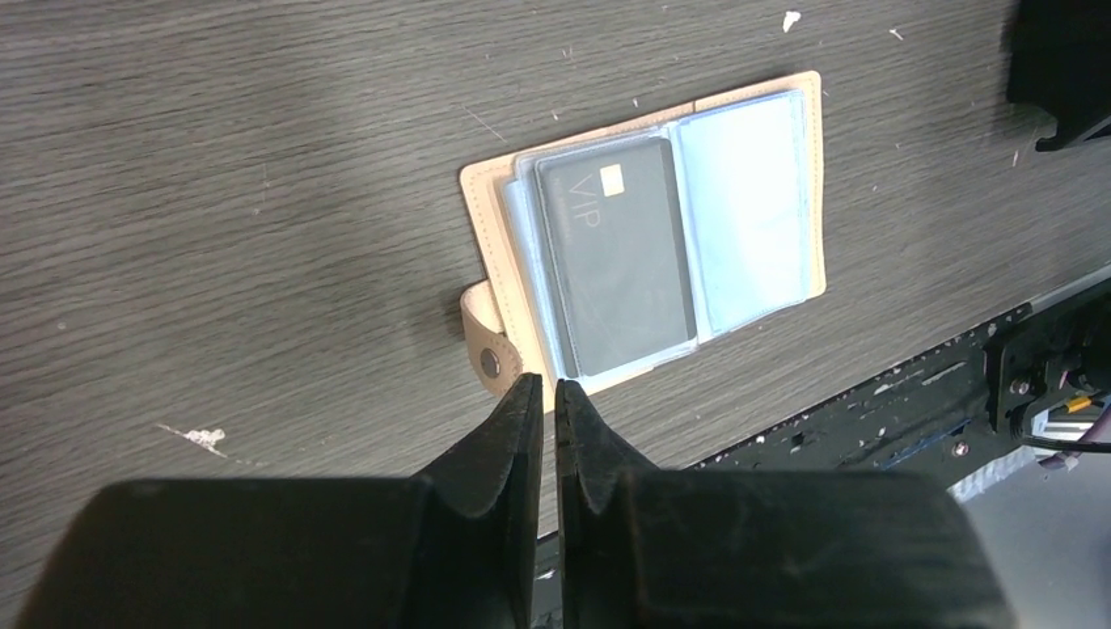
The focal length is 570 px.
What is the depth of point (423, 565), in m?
0.038
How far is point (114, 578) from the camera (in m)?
0.030
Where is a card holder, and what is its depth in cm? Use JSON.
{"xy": [646, 222], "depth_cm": 22.5}
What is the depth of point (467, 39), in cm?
19.0
